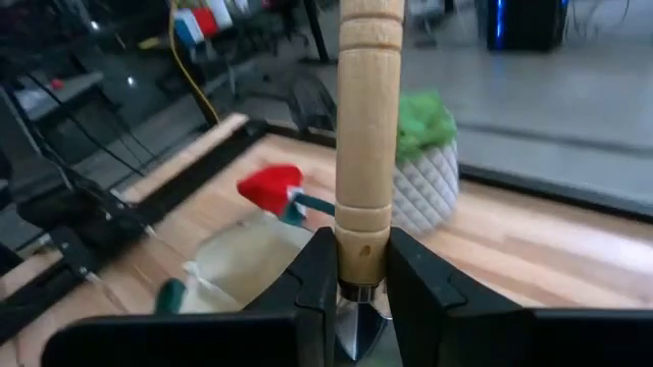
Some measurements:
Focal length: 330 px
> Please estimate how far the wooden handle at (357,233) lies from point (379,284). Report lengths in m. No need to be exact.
0.02 m.
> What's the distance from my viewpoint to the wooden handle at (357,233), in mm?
97 mm.
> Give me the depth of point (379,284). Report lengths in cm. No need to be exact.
10 cm.
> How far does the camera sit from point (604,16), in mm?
2558 mm.
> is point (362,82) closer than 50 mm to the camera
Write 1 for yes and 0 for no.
0
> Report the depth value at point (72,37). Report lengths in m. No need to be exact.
3.07 m.
